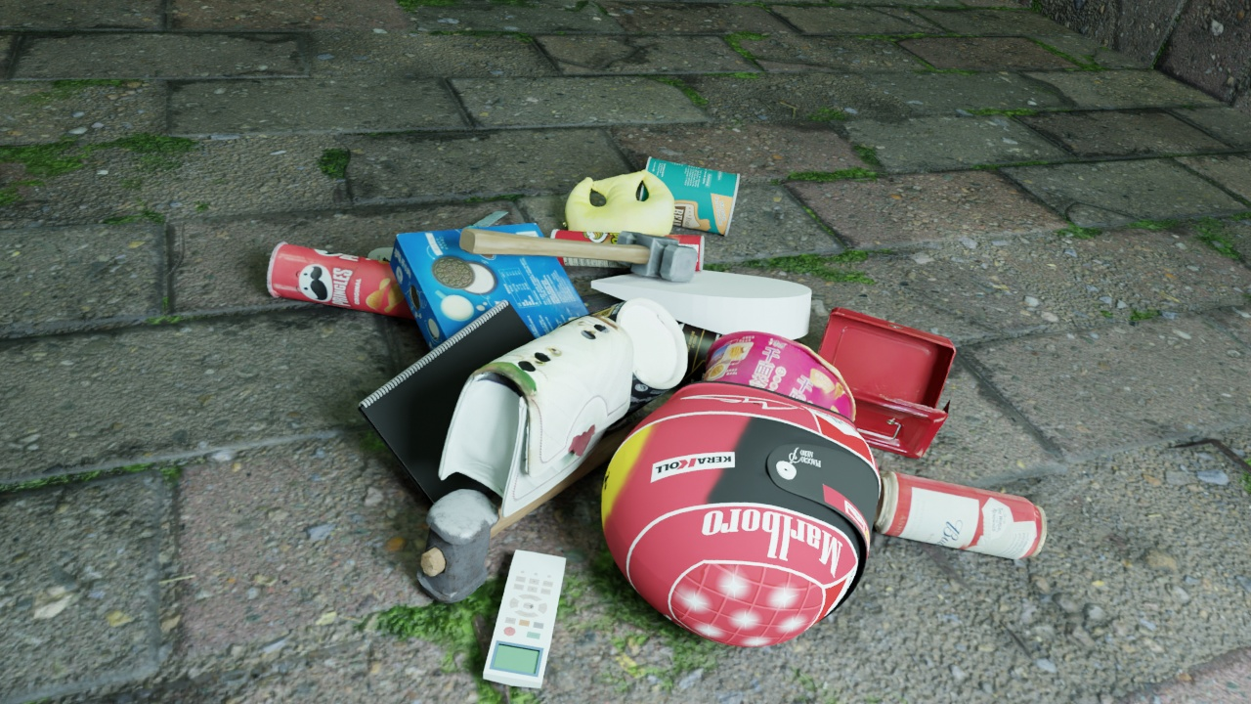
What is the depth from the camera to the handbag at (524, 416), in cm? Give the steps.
Edge pixels: (441, 479), (619, 323)
Actual span across the line of sight ≈ 22.1 cm
Span in the image = √((619 − 441)² + (479 − 323)²) = 237 px
Focal length ≈ 900 px
Distance = focal length × actual span / span in the image = 900 × 22.1 / 237 = 83.9 cm
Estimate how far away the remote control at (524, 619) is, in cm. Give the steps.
Edge pixels: (539, 552), (511, 685)
Actual span across the line of sight ≈ 12.2 cm
Span in the image = √((539 − 511)² + (685 − 552)²) = 136 px
Distance = focal length × actual span / span in the image = 900 × 12.2 / 136 = 80.7 cm
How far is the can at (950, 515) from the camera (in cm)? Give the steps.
Edge pixels: (881, 502), (1046, 535)
Actual span across the line of sight ≈ 17.9 cm
Span in the image = √((1046 − 881)² + (535 − 502)²) = 168 px
Distance = focal length × actual span / span in the image = 900 × 17.9 / 168 = 95.9 cm
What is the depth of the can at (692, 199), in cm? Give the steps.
Edge pixels: (644, 169), (738, 187)
Actual span across the line of sight ≈ 15.0 cm
Span in the image = √((738 − 644)² + (187 − 169)²) = 96 px
Distance = focal length × actual span / span in the image = 900 × 15.0 / 96 = 140.6 cm
